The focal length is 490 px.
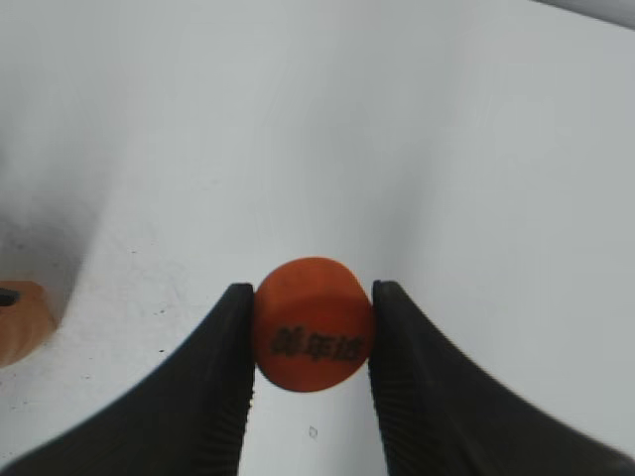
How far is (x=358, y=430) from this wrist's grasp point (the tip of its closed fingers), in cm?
30.6

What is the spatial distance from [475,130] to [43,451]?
401mm

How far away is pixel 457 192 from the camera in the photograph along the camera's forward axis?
0.407 metres

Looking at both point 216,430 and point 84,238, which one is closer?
point 216,430

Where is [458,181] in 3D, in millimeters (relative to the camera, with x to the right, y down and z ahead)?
(116, -32, 407)

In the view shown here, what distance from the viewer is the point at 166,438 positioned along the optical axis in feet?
0.205

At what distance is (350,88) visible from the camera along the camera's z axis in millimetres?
405

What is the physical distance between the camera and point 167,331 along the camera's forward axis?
0.382 m

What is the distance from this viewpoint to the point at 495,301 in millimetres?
404

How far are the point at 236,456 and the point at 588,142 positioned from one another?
42.0cm

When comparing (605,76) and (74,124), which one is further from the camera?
(605,76)

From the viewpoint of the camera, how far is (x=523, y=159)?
412 mm

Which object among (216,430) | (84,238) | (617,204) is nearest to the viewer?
(216,430)

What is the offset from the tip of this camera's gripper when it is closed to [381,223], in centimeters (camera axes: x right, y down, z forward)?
(5.2, -2.3, 27.9)

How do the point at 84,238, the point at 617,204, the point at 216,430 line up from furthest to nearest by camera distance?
the point at 617,204
the point at 84,238
the point at 216,430

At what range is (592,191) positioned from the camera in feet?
1.362

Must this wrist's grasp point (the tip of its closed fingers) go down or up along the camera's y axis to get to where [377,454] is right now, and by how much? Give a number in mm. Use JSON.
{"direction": "down", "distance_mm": 161}

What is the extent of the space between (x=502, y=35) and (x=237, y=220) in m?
0.274

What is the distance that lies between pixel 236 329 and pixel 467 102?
0.367 meters

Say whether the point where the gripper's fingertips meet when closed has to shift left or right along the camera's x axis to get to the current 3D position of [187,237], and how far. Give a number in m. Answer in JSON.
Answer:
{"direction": "left", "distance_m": 0.104}

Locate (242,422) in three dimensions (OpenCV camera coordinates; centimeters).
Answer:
(-1.6, 4.2, 10.2)

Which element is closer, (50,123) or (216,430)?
(216,430)

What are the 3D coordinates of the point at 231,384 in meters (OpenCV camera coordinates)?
(-0.016, 0.030, 0.089)

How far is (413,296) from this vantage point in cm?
39.9

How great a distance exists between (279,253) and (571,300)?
24.6cm

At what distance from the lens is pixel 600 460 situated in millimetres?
56

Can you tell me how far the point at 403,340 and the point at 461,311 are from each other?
0.333 meters
